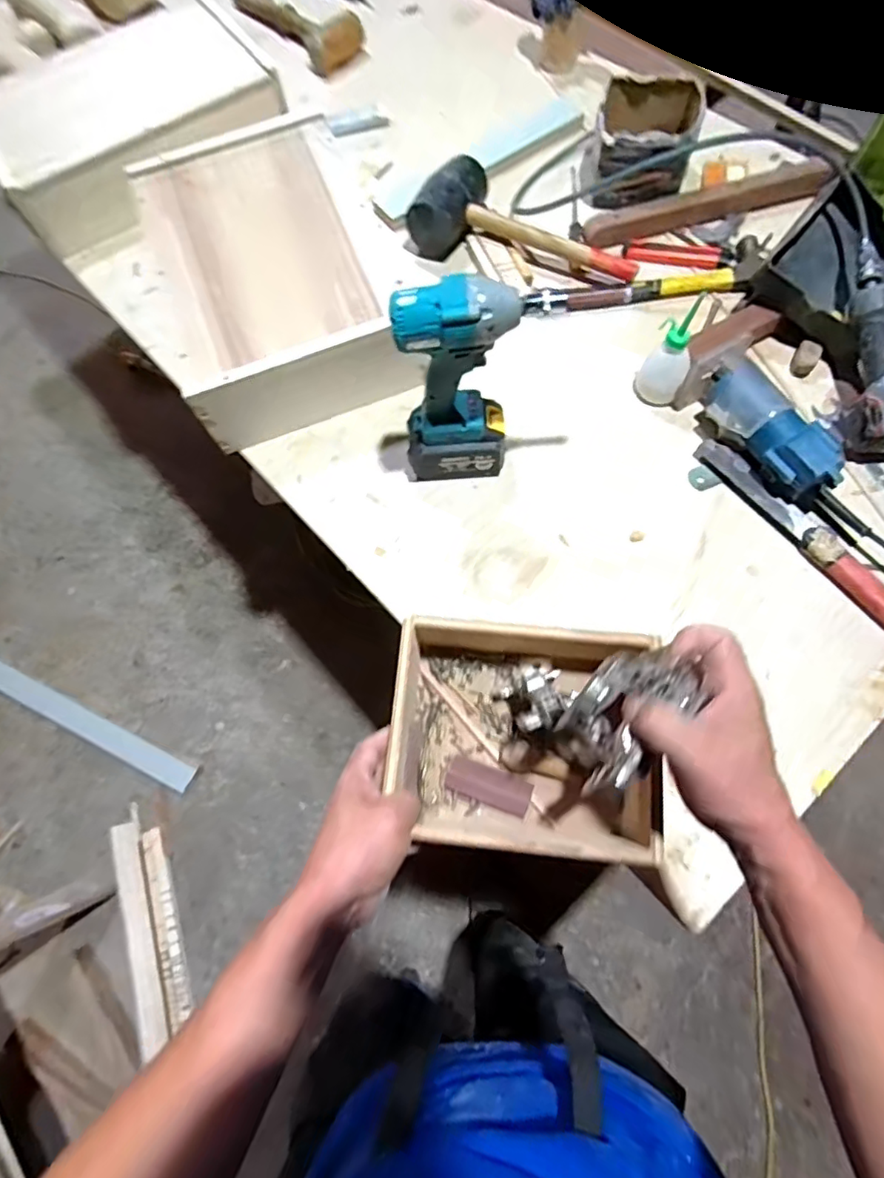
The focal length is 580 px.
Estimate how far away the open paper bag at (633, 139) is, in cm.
91.2
